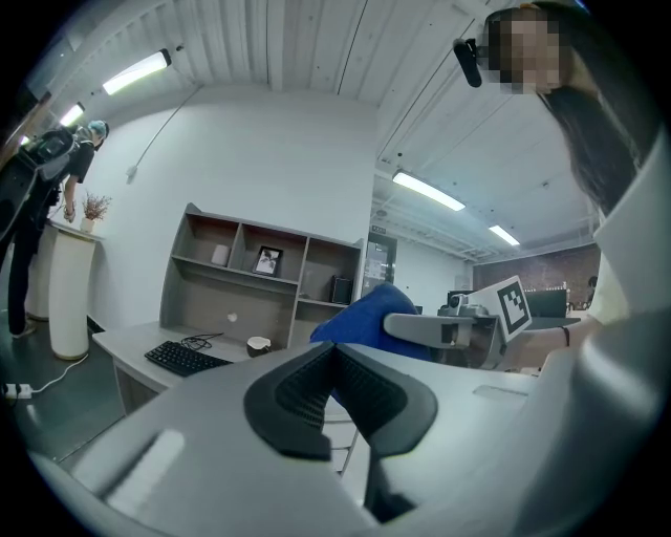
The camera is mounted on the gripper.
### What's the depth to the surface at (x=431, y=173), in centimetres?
Along the camera's viewing axis, the surface at (x=431, y=173) is 192.4 centimetres out.

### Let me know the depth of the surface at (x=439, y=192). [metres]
From the viewpoint of this photo, the surface at (x=439, y=192) is 1.720 metres away.

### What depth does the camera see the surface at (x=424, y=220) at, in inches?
The surface at (x=424, y=220) sits 121.6 inches from the camera.

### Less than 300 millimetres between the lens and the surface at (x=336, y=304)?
No.

